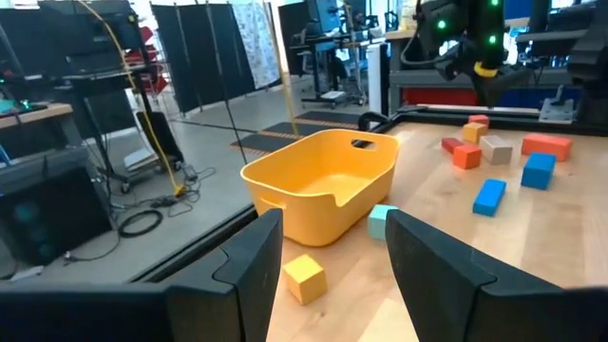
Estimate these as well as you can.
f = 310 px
Question: Seen from the wrist camera, if the gripper carried a box over to the light-blue cube @ x=376, y=218, which way would the gripper move, right or left?
A: right
B: left
Answer: A

Question: From the camera's view, which way would the light-blue cube @ x=376, y=218 have to be slid to move it toward the gripper, right or left?
A: left
B: right
Answer: A

